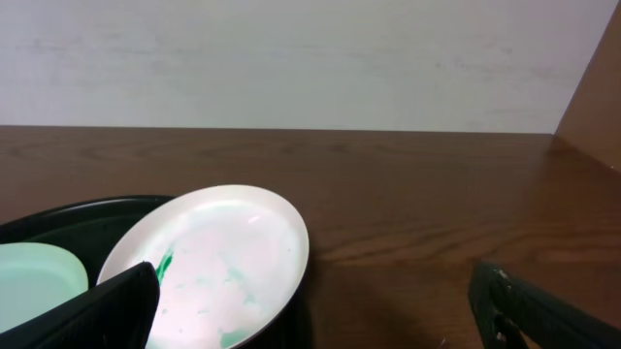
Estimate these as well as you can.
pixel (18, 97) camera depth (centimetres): 55.3
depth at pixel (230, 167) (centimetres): 47.4
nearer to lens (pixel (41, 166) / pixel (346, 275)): pixel (346, 275)
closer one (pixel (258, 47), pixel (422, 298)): pixel (422, 298)
